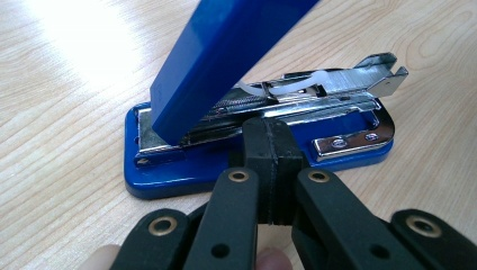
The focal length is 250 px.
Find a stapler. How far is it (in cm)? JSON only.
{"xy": [182, 143], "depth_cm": 10.5}
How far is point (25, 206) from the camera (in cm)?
10.3
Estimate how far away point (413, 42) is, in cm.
19.0
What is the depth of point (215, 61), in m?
0.068
